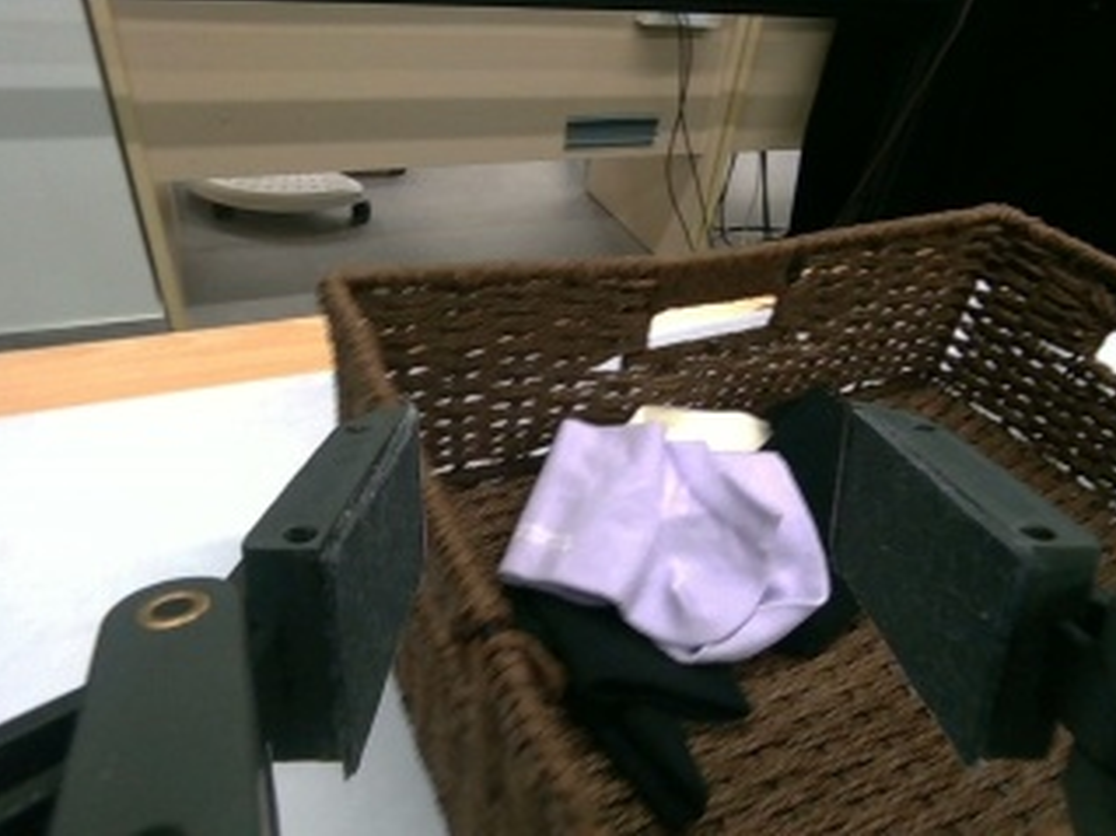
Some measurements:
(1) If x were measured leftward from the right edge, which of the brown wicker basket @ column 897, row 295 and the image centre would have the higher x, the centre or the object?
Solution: the centre
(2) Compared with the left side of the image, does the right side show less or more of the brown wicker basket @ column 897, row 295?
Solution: more
